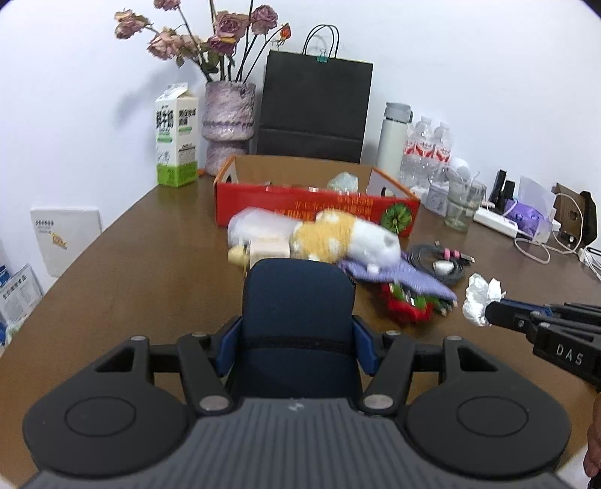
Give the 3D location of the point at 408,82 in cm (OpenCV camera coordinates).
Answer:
(31.4, -48.1, 64.6)

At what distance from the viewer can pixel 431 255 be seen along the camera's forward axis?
0.41 meters

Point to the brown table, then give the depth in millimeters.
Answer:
(150, 263), 315 millimeters

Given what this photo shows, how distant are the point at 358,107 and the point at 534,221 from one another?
547 mm

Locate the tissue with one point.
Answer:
(479, 297)

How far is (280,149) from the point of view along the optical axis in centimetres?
63.8

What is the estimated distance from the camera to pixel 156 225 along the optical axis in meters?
0.41

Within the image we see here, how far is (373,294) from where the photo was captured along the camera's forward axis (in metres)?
0.31

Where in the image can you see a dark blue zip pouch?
[298,301]

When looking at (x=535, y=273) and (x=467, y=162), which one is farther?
(x=467, y=162)

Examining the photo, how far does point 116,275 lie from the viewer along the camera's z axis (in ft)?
0.94

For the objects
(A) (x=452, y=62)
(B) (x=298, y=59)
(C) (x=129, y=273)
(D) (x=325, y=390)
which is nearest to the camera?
(D) (x=325, y=390)

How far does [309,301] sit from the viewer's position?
126 millimetres

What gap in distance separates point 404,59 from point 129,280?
0.83 meters

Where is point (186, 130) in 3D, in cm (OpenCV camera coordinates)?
(-23.9, -26.2, 53.4)

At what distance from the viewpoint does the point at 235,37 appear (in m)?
0.44

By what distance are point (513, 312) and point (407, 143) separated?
2.132 feet

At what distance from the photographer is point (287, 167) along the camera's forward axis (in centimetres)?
59.8

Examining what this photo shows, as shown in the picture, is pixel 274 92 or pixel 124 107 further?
pixel 124 107

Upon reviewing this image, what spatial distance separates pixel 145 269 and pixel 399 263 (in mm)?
326
